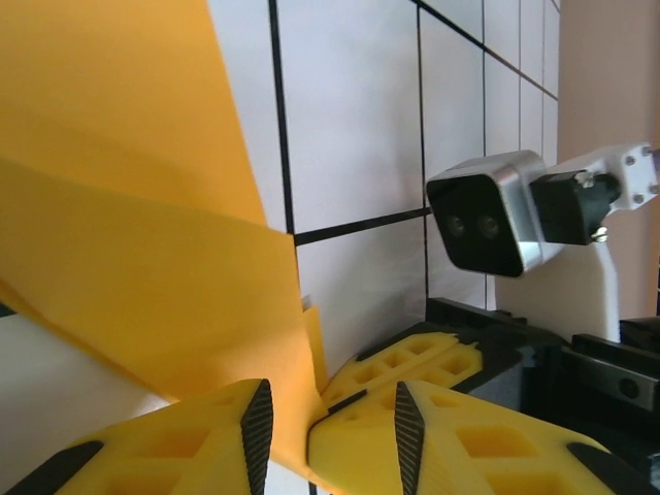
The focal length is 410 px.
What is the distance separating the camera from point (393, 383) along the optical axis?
13.7 centimetres

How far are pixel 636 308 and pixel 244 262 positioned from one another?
24.92 inches

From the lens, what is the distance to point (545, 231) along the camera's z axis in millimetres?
138

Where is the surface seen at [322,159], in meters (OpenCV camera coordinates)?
(-0.002, -0.031, 0.141)

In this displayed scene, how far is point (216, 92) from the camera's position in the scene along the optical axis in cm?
10.4

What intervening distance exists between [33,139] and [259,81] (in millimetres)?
62

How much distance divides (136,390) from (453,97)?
0.711 feet

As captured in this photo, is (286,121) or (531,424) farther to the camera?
(286,121)

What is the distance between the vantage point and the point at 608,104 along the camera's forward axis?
52.4 cm

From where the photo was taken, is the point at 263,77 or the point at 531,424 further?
the point at 263,77

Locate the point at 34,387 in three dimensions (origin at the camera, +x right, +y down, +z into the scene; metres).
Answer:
(-0.055, 0.026, 0.076)

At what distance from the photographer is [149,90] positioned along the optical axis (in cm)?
9.0

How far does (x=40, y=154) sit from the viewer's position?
74mm

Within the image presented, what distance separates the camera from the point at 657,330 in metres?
0.177

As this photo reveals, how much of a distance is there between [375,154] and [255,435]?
0.400ft

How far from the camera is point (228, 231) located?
10.9cm

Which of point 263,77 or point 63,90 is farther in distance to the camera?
point 263,77

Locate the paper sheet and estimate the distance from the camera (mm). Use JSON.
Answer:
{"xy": [154, 268], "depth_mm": 93}
